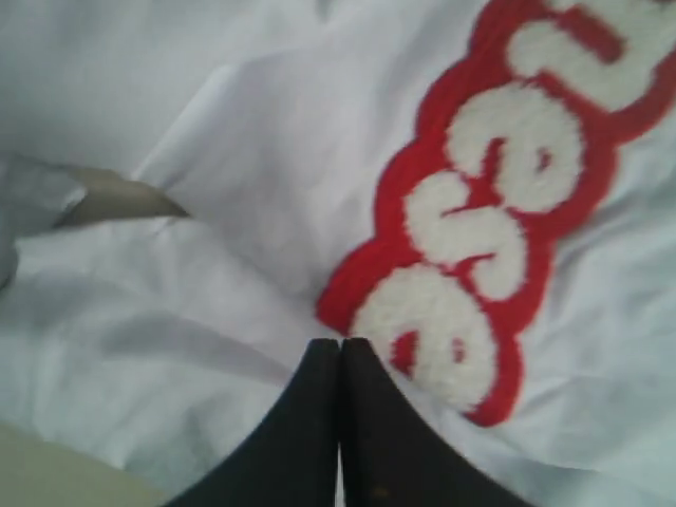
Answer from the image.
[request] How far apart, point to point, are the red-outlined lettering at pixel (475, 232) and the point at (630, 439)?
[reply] 9.4 centimeters
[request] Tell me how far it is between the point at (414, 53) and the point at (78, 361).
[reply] 15.4 centimeters
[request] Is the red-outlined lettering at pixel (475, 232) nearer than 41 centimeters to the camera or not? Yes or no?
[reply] Yes
